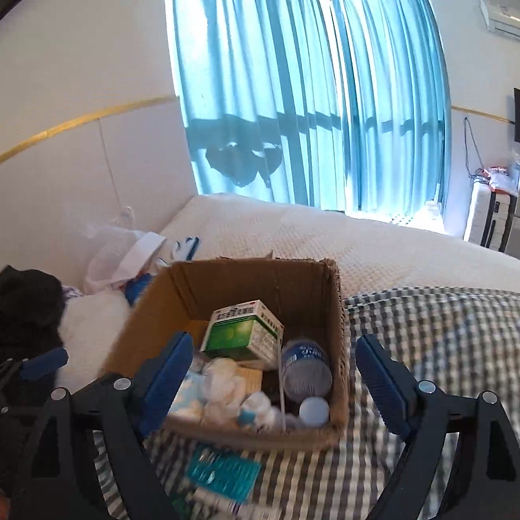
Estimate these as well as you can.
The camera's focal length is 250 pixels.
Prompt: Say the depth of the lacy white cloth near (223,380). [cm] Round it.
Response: 28 centimeters

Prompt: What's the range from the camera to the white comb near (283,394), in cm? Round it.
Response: 27 centimeters

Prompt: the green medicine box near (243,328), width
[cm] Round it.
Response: 11 centimeters

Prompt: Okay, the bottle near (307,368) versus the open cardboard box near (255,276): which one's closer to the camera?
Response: the bottle

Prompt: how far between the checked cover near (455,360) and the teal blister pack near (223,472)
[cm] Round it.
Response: 35 centimeters

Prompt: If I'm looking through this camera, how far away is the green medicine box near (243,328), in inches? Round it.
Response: 13 inches

